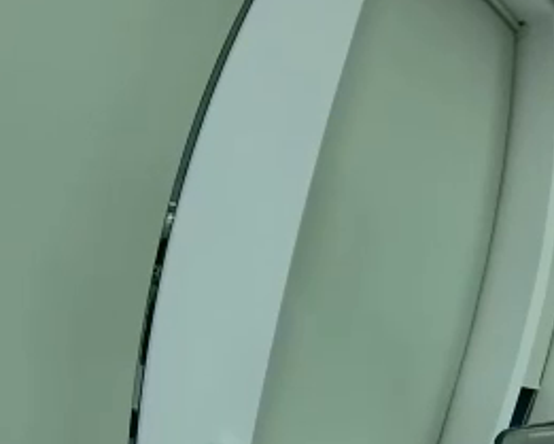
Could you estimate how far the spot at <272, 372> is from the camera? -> Around 689 millimetres.
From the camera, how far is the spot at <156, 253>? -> Around 640 millimetres.
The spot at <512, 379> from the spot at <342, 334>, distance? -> Around 614 millimetres.
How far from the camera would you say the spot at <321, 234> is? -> Around 780 millimetres.
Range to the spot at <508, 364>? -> Around 795 millimetres.
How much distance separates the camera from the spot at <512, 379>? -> Around 771 millimetres.
